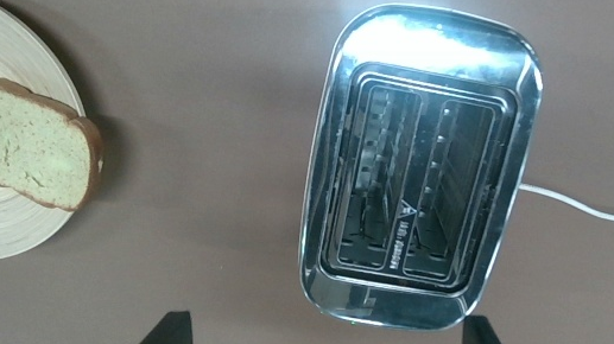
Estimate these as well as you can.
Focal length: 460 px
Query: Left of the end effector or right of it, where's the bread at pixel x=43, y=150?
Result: left
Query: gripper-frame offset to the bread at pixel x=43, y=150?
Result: 31.5 cm to the left / 3.3 cm up / 31.5 cm forward
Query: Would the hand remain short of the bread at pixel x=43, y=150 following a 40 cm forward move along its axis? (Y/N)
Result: N
